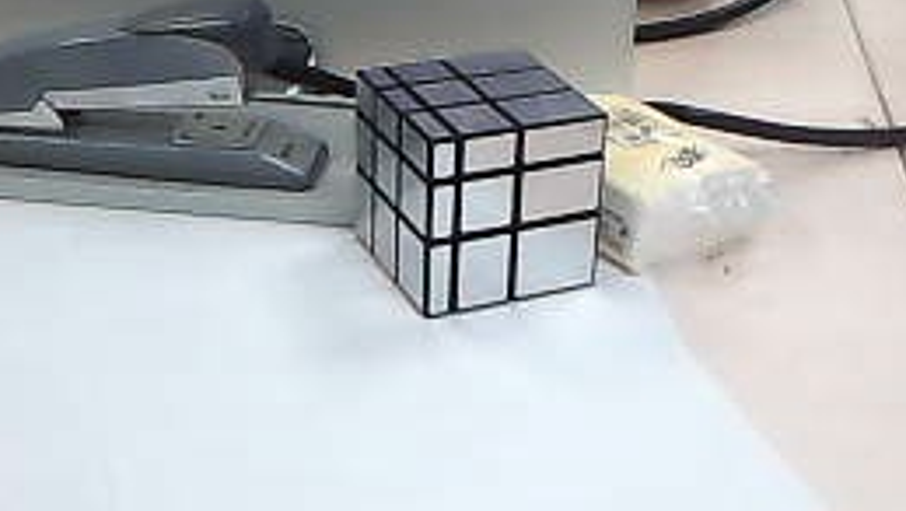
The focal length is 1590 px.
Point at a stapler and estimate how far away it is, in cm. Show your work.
Location: (113, 96)
Edge pixels: (115, 172), (125, 19)
Size in the image = √((125 − 115)² + (172 − 19)²) = 153 px
True size ≈ 5.1 cm
Distance = focal length × true size ÷ size in the image = 1590 × 5.1 ÷ 153 = 53.0 cm
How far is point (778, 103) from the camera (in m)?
0.635
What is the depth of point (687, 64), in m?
0.664
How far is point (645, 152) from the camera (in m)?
0.511
